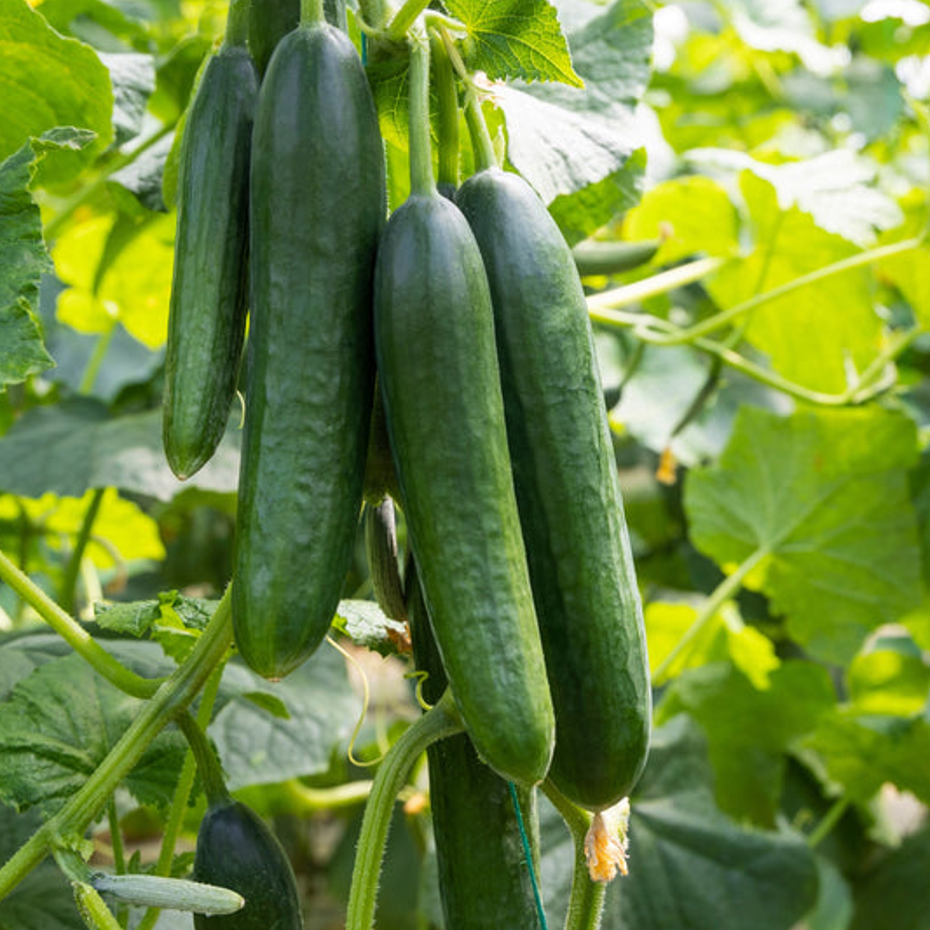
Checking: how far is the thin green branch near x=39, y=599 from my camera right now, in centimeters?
63.5 cm

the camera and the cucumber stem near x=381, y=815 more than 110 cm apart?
nope

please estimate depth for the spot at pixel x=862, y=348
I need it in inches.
44.5 in

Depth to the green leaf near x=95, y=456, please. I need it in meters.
0.851 m

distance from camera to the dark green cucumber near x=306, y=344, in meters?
0.516 m

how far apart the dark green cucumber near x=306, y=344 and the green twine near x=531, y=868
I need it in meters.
0.165 m

